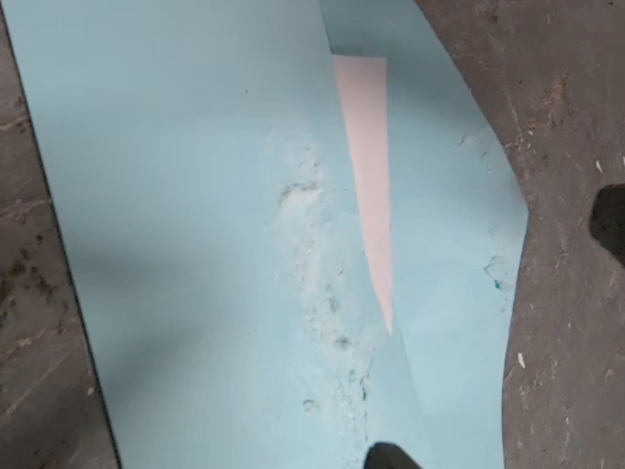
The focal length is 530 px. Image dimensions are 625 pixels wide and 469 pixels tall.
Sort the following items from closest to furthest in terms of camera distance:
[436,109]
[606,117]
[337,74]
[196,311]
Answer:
[196,311], [337,74], [436,109], [606,117]

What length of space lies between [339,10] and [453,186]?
0.272 ft

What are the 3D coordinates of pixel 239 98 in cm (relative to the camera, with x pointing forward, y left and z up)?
(14.9, 2.1, 3.6)

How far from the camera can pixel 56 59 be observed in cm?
10.7

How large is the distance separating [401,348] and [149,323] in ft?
0.33

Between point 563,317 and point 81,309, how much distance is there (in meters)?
0.25

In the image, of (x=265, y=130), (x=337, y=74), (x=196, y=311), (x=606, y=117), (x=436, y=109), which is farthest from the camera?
(x=606, y=117)

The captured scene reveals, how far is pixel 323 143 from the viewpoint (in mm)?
175

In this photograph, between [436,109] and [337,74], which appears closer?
[337,74]

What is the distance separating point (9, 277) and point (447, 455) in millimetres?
166

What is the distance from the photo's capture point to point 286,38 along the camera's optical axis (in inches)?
6.58

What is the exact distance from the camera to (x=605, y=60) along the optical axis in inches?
15.68

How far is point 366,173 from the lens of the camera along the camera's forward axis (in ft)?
0.63

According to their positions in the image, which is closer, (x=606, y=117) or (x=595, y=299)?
(x=595, y=299)

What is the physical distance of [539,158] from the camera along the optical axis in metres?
0.30

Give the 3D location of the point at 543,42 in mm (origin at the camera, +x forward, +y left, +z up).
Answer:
(325, -118, 99)

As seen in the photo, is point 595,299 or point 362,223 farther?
point 595,299

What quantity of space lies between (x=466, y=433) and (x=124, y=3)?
0.18 metres

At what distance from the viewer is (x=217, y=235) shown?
13.9 centimetres

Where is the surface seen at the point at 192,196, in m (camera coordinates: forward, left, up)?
(0.134, 0.031, 0.009)

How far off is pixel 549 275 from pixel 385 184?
130mm

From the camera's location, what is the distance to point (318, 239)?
0.17 m

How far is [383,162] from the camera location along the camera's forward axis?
0.20m
